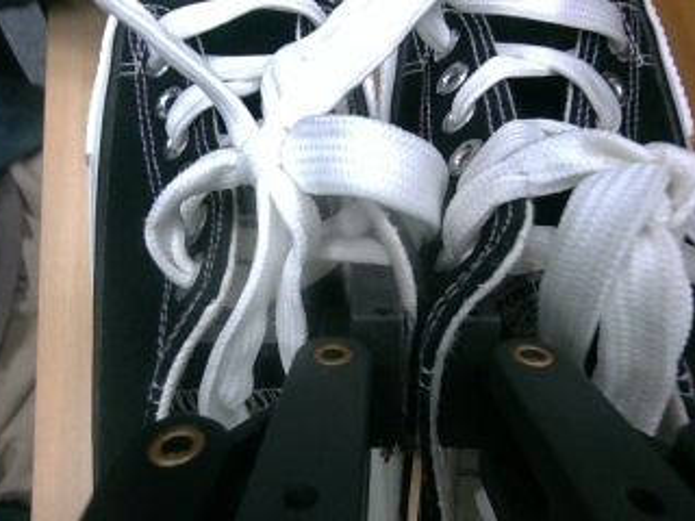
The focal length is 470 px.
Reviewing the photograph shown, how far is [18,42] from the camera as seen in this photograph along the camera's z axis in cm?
48.9

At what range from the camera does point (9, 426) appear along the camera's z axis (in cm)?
35.9

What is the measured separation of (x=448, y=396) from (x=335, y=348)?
21 mm

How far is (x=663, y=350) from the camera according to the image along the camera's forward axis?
2.92 inches

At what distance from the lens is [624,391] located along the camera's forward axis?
7.8 cm

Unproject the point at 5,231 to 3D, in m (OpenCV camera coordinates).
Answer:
(-0.276, -0.024, 0.384)

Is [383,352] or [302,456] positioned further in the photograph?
[383,352]

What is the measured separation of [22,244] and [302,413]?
41.9 cm

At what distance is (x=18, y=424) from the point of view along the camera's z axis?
0.359 m

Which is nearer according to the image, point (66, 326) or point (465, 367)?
point (465, 367)

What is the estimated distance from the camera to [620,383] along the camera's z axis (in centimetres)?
7.8

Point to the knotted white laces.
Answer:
[355, 172]

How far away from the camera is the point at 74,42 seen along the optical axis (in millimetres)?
380

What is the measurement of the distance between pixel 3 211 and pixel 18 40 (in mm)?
224

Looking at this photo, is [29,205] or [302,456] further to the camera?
[29,205]

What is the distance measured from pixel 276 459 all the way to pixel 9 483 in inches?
16.42

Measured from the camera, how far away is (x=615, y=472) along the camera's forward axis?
0.049 metres

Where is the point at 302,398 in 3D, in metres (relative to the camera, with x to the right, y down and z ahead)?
(-0.006, 0.018, 0.063)
